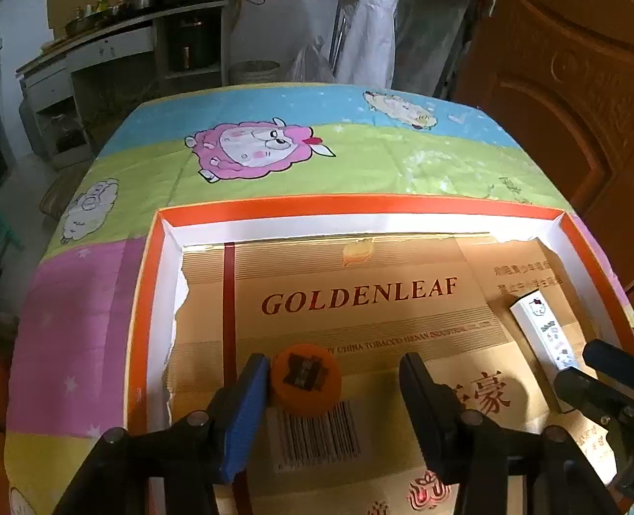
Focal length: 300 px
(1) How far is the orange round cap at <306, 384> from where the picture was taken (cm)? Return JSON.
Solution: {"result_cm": 10.9}
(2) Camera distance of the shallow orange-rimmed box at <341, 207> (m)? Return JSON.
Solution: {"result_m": 0.166}
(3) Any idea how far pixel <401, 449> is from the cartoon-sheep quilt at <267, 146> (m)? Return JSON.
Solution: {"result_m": 0.243}
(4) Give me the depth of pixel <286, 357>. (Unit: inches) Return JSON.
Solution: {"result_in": 4.6}
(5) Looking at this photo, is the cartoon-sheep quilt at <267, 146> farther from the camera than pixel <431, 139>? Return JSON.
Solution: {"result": false}
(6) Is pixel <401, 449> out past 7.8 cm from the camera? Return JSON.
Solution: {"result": true}
